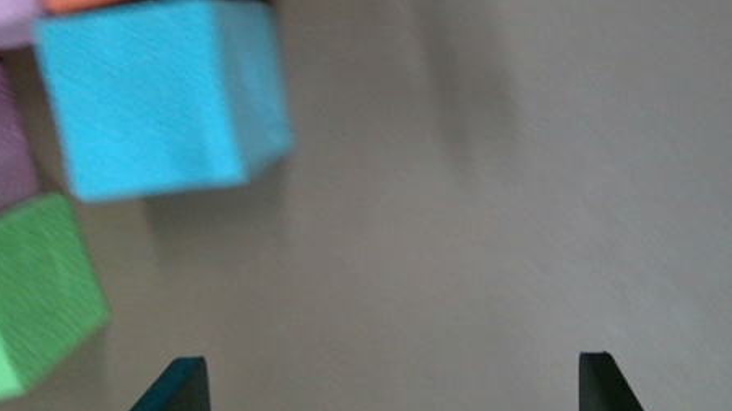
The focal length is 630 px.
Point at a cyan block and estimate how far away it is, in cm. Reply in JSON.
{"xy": [166, 93], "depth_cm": 20.0}
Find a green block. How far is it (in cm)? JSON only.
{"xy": [7, 296], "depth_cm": 22.5}
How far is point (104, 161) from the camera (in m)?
0.205
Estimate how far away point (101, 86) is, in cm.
20.0
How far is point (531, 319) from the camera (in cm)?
27.0
